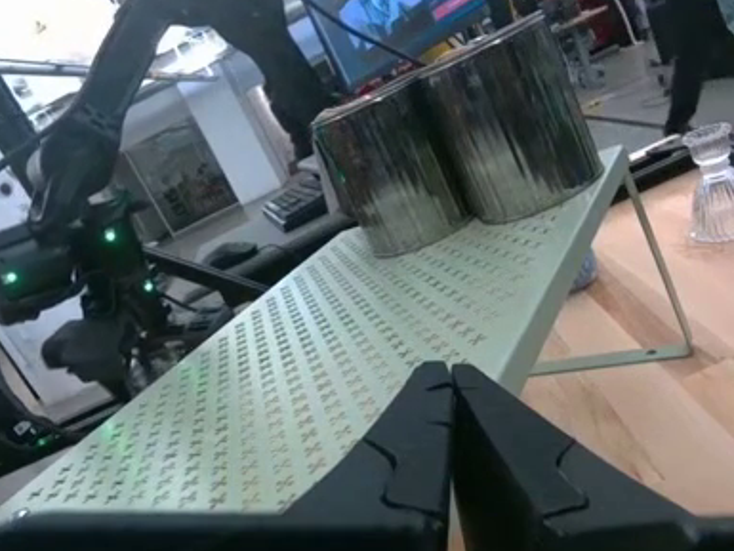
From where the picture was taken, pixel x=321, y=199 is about 116.9 cm away.
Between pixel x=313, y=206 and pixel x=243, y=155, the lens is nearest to pixel x=313, y=206.
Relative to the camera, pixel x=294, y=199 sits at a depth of 124.6 cm.
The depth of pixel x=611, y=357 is 45.3 cm.
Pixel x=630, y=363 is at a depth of 43.5 cm.
